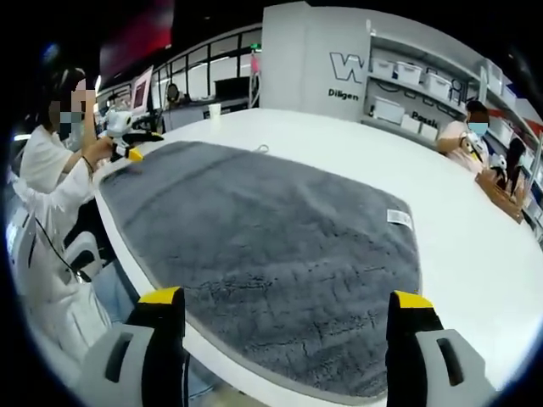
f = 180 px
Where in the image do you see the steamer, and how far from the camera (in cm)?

no steamer visible

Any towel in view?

yes

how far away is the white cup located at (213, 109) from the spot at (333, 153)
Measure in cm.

75.8

